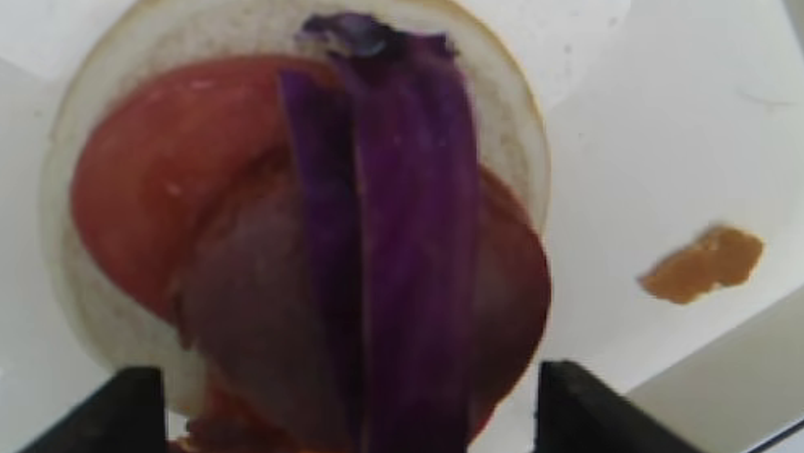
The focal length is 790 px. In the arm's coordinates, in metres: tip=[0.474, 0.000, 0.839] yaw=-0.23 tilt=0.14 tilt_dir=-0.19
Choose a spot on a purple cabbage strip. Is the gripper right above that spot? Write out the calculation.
Purple cabbage strip: pixel (401, 340)
Going straight down, the gripper lands at: (353, 422)
Error right in the image ≈ 0.005 m
Error up in the image ≈ 0.020 m
Image right, in the arm's axes = (cos(yaw), sin(yaw)) = (cos(-0.23), sin(-0.23)) = (0.974, -0.228)
Image up, in the arm's axes = (-sin(yaw), cos(yaw)) = (0.228, 0.974)
Move = error right × image right + error up × image up = 0.005 × (0.974, -0.228) + 0.020 × (0.228, 0.974) = (0.009, 0.018) m
Target = tip + move = (0.474, 0.000) + (0.009, 0.018) = (0.483, 0.018) m
Distance to move = √(0.009² + 0.018²) = 0.02012 m
Lined up (within 0.02 m)? 0.02012 ≥ 0.02, so no
